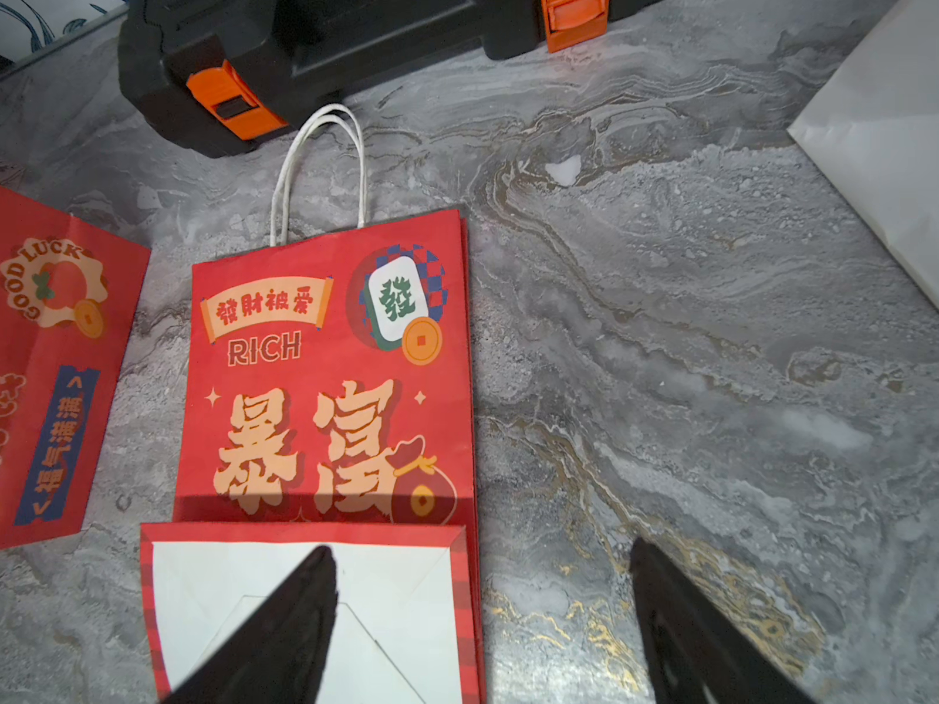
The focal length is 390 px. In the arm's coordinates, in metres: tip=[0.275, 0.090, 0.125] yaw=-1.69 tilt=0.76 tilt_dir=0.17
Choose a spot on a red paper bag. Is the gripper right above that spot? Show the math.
Red paper bag: pixel (44, 280)
Where the gripper would land: (548, 509)
Error right in the picture ~ -0.328 m
Error up in the picture ~ 0.130 m
Picture right, in the arm's axes = (cos(yaw), sin(yaw)) = (cos(-1.69), sin(-1.69)) = (-0.119, -0.993)
Picture up, in the arm's axes = (-sin(yaw), cos(yaw)) = (0.993, -0.119)
Move = error right * picture right + error up * picture up = -0.328 * (-0.119, -0.993) + 0.130 * (0.993, -0.119) = (0.168, 0.310) m
Target = tip + move = (0.275, 0.090) + (0.168, 0.310) = (0.443, 0.400) m
Distance to move = sqrt(0.168**2 + 0.310**2) = 0.353 m
Lined up (within 0.02 m)? 0.353 >= 0.02, so no
